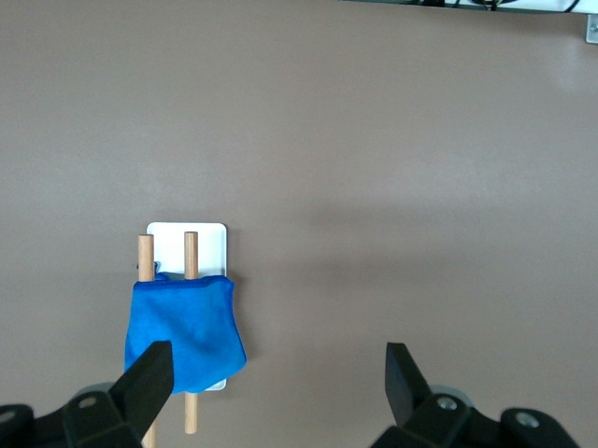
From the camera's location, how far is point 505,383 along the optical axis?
58.3cm

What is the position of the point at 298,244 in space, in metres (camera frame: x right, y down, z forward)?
(-0.005, 0.023, 0.529)

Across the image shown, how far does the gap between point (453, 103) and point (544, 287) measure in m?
0.329

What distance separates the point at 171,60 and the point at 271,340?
1.376 feet

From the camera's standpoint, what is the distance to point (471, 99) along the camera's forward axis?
21.46 inches

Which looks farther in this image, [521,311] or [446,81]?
[521,311]

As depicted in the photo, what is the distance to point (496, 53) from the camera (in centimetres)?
54.5

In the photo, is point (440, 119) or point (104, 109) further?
point (440, 119)

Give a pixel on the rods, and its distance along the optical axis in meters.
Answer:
(192, 246), 0.415 meters

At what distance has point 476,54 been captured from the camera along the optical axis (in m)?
0.541

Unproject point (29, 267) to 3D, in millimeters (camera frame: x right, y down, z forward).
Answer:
(-371, 54, 488)

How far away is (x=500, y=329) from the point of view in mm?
575

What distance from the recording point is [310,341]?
54.0 centimetres

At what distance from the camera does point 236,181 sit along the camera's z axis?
1.682 ft

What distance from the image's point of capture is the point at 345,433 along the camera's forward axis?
55.6 cm

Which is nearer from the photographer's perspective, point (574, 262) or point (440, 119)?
point (440, 119)

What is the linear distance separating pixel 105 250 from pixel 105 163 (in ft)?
0.391

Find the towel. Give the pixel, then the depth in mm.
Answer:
(182,327), 402 mm

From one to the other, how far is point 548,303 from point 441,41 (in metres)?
0.448
